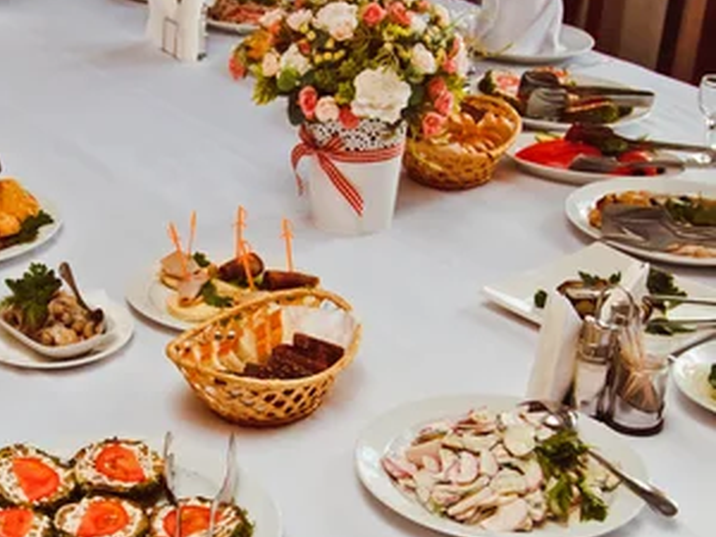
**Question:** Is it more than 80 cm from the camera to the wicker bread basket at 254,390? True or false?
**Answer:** true

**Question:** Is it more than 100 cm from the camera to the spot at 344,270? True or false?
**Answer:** true

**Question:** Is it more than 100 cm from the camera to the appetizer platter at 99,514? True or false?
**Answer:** true

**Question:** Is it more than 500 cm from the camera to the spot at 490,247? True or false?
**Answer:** false

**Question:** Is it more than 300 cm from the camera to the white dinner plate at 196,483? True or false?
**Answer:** false

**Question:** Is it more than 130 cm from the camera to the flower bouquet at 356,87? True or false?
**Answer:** true

